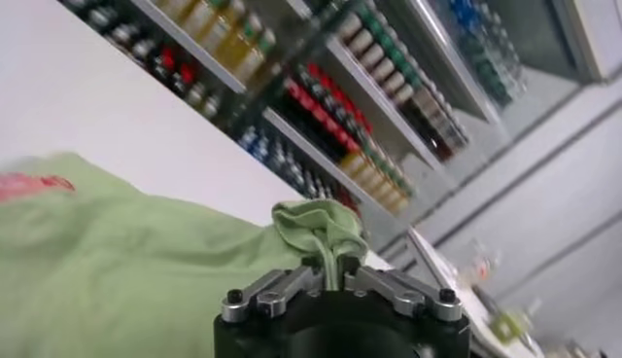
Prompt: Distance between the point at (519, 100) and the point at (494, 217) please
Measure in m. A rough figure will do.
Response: 1.5 metres

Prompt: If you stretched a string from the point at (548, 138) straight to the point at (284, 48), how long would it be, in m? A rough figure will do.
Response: 2.3 metres

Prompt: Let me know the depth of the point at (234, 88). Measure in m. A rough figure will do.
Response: 1.2 metres

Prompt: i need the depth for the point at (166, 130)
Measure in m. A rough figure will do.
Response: 0.4 metres

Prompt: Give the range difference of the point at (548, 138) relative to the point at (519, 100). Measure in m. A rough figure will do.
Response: 0.9 metres

